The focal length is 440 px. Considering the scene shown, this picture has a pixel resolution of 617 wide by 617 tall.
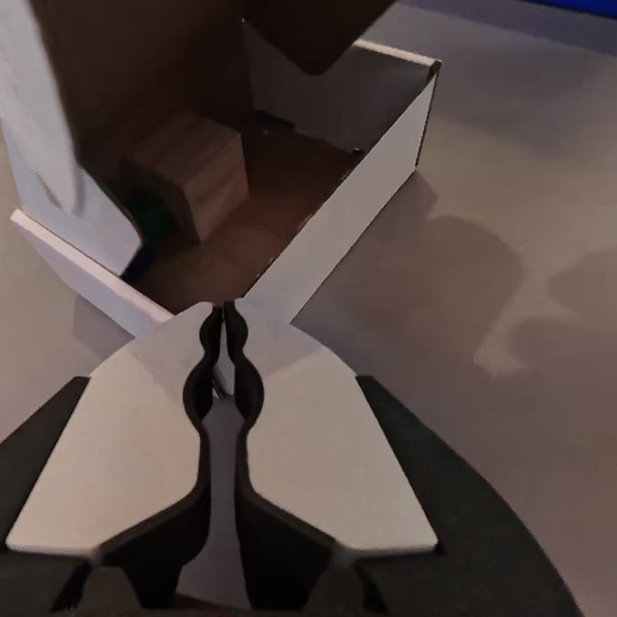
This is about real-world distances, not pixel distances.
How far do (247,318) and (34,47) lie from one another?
7.1cm

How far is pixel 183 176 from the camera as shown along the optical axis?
189 mm

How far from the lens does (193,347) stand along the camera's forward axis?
100 millimetres

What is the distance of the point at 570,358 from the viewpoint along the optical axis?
18.3cm

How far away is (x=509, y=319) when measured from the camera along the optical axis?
19.4 cm

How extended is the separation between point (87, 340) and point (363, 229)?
141 millimetres

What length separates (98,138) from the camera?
0.172 m

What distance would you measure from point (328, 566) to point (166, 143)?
18.8 cm

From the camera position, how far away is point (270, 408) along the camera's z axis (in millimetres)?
85

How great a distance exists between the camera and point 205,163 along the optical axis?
0.193 m

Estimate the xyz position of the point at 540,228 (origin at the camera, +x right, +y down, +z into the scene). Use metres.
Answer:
(0.097, -0.033, 0.218)

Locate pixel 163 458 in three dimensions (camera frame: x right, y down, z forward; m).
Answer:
(-0.025, 0.026, 0.071)

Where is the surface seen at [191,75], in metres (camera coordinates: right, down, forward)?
(-0.055, -0.106, 0.205)

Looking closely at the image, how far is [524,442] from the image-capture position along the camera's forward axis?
0.547 ft

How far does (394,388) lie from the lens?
17.9 cm
